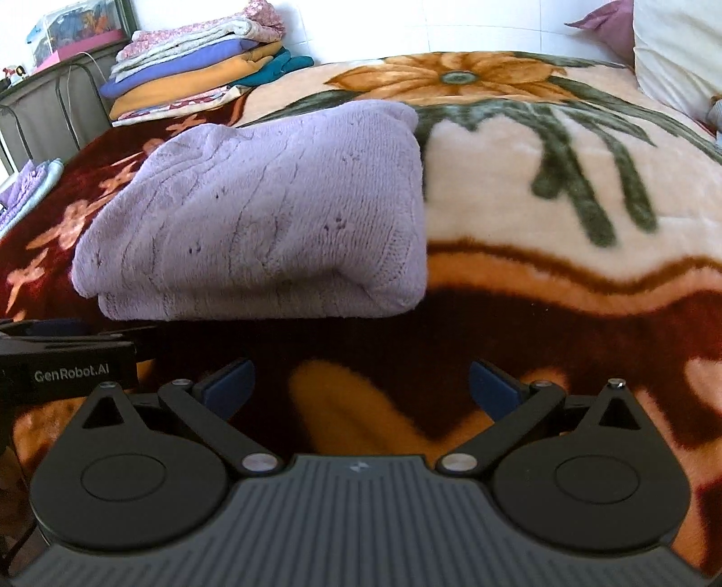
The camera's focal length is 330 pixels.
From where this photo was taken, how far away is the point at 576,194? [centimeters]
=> 21.7 cm
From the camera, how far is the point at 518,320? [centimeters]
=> 17.1 cm
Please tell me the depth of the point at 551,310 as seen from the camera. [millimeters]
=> 171 mm
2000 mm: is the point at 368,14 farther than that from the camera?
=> no
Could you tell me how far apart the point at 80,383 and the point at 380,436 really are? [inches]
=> 5.5 in
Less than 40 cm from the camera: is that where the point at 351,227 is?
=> yes
